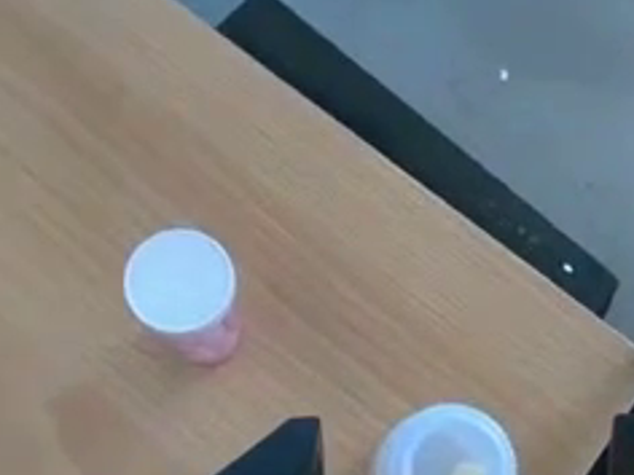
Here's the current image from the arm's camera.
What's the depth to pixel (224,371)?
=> 0.269 metres
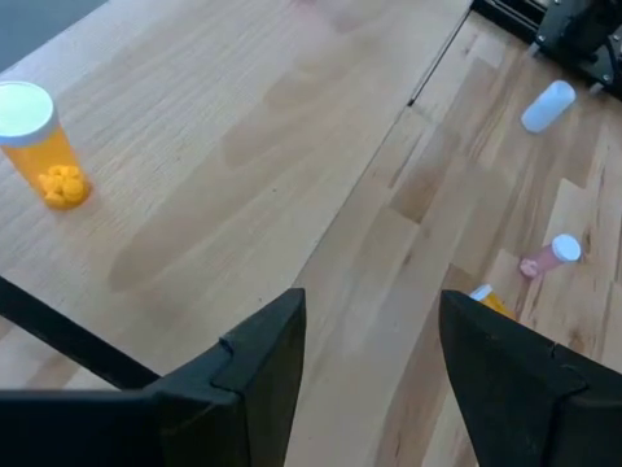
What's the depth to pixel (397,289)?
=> 0.389 metres
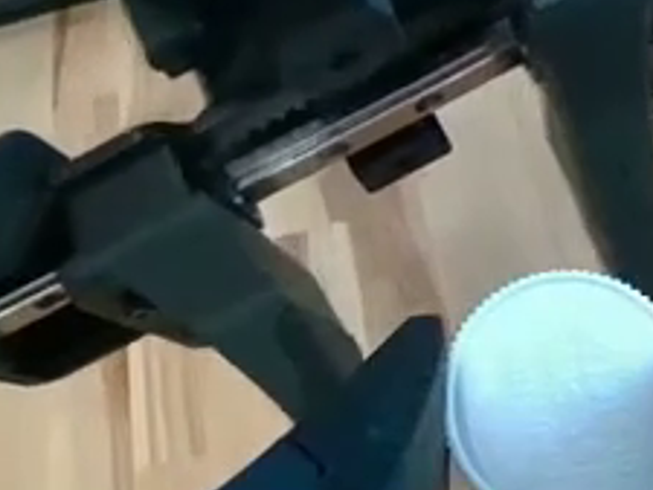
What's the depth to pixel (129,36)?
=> 0.643 metres
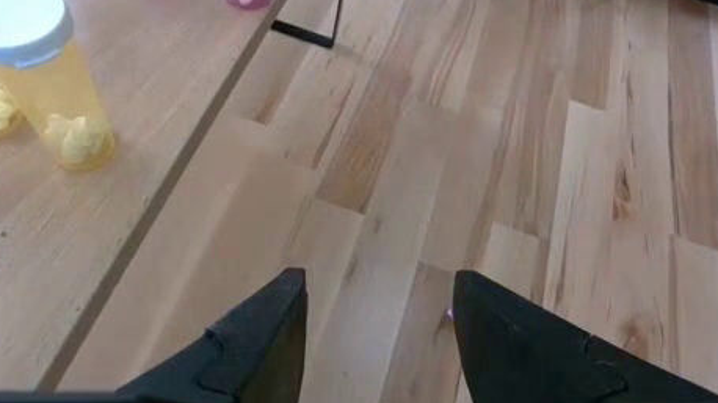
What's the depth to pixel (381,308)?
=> 0.324 metres
